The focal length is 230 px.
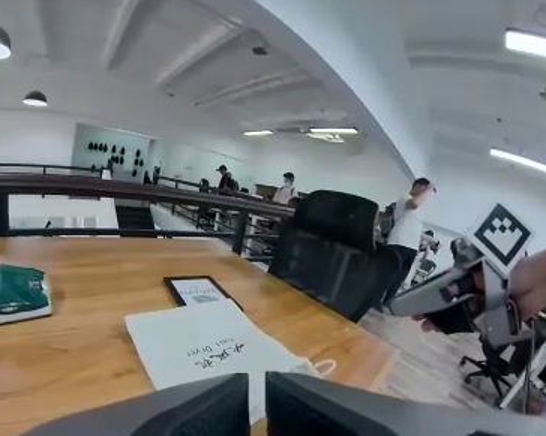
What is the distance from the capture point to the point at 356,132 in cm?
501.0

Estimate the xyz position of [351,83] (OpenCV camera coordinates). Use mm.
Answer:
(685, -1198, 1885)

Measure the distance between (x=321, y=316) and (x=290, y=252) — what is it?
340 mm

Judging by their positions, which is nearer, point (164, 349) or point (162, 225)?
point (164, 349)

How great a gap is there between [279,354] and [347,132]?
5467mm

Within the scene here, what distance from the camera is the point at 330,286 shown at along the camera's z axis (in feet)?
2.491

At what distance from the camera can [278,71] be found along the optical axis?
4206 mm

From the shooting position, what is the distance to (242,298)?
2.008 ft

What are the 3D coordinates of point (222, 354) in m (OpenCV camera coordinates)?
(-0.090, 0.245, 0.354)

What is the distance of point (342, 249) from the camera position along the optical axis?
0.777 metres

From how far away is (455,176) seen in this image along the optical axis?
176.30 inches

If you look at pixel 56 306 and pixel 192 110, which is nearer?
pixel 56 306

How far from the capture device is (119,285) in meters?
0.486

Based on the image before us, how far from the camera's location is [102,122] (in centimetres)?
466.2

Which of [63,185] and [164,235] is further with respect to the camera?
[164,235]

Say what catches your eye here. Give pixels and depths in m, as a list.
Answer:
- bag (206,339): 0.382 m

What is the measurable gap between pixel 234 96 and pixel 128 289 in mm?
5905

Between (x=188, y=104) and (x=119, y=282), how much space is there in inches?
267.76
